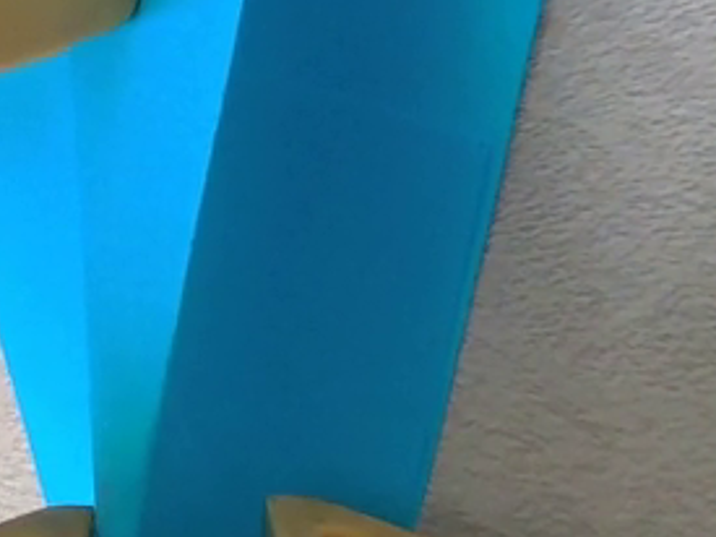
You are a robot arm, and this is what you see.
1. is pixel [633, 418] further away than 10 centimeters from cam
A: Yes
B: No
B
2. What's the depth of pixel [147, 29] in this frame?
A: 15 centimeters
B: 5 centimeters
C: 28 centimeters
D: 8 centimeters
D
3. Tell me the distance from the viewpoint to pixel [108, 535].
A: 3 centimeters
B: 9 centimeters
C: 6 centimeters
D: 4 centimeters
B
